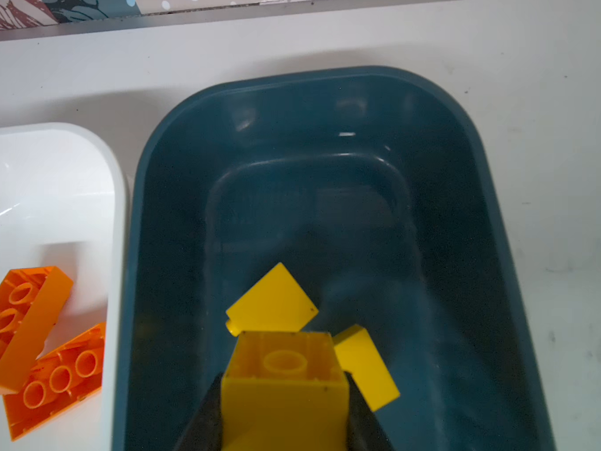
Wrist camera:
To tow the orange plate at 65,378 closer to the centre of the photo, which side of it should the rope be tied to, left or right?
right
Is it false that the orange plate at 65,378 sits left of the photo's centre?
no
